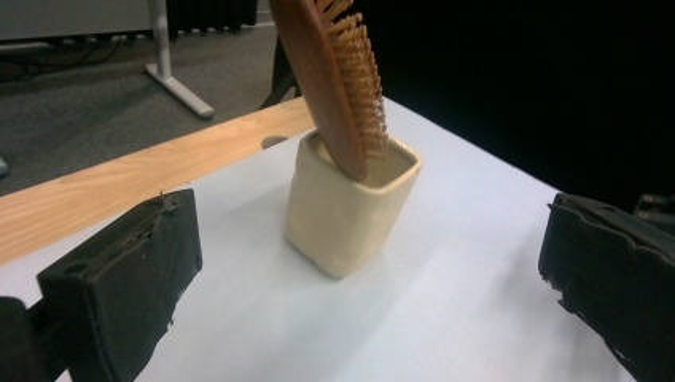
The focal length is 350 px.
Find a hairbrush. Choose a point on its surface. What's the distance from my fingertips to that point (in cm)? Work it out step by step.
Where the fingertips would meet: at (368, 211), depth ≈ 11.2 cm
Hairbrush: at (322, 35), depth ≈ 16.6 cm
Ahead = object depth - fingertip depth = 16.6 - 11.2 = 5.4 cm
Right of the fingertips ≈ -1.7 cm
Down from the fingertips ≈ -8.2 cm
Total distance = √(ahead² + right² + down²) = √(5.4² + (-1.7)² + (-8.2)²) = 10.0 cm
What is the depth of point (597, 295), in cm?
7.1
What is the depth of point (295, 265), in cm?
31.0
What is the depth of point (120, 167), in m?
0.38
